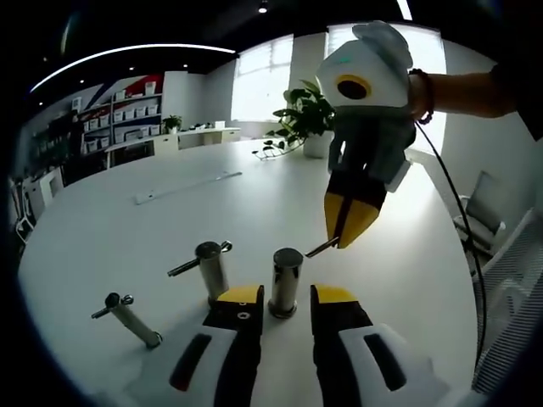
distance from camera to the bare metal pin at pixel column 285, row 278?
I'd estimate 0.11 m.
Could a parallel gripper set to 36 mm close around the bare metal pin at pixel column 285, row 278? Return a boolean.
True
